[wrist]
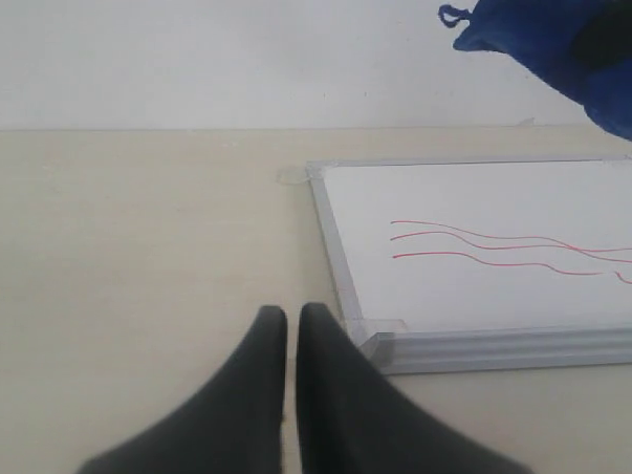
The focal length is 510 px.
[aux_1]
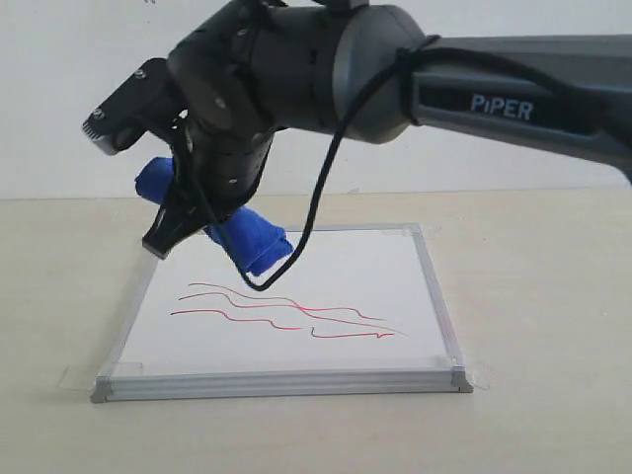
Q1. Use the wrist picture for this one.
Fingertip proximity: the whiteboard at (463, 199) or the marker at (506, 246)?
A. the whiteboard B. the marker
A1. B

